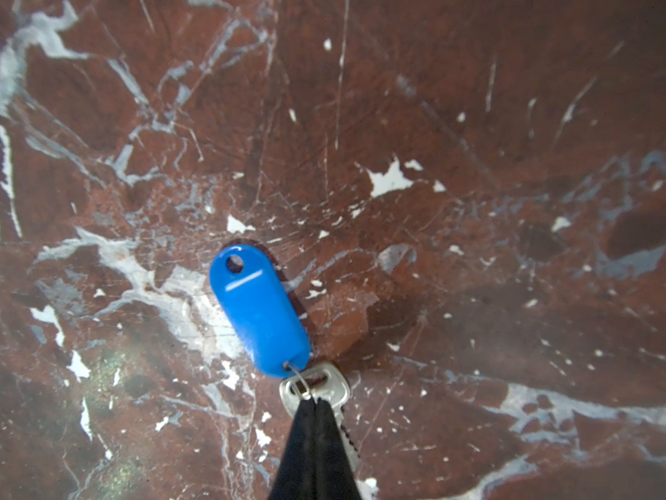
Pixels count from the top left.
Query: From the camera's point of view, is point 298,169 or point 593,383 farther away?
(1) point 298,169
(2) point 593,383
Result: (2)
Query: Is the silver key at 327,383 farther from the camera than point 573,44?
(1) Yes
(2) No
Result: (1)
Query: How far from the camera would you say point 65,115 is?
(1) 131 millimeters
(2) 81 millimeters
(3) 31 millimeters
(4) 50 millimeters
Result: (2)
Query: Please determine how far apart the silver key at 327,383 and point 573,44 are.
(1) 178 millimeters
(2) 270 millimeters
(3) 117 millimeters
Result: (3)
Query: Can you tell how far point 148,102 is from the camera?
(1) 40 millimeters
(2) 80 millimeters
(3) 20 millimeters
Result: (2)
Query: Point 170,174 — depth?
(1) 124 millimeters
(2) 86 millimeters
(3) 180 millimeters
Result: (2)
